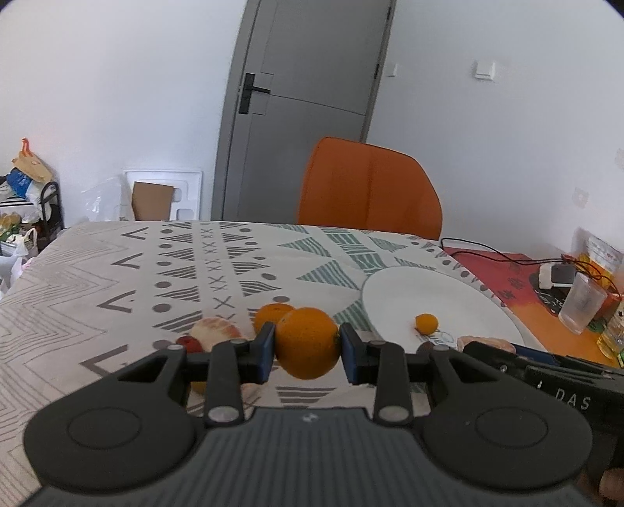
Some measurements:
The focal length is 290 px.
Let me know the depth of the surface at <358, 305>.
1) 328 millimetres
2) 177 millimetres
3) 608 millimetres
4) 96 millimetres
1
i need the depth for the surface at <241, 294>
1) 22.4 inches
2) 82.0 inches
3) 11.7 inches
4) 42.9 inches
3
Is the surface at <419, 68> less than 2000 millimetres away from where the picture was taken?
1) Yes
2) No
1
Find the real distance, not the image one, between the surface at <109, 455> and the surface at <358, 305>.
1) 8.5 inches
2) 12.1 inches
2
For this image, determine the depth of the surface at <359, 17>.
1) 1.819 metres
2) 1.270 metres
2
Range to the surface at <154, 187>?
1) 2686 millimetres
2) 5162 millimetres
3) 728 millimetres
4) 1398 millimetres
4
